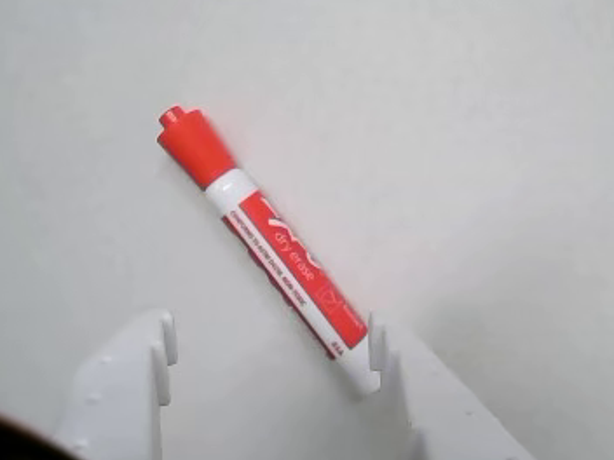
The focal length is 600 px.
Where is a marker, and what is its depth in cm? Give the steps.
Location: (189, 138)
Opposite edges: (168, 112), (369, 364)
Span in pixels = √((369 - 168)² + (364 - 112)²) = 322 px
Real span ≈ 11.2 cm
Distance from the camera = focal length · real span / span in pixels = 600 · 11.2 / 322 = 20.9 cm
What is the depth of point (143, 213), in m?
0.234
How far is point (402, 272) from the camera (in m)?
0.217
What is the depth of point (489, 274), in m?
0.211
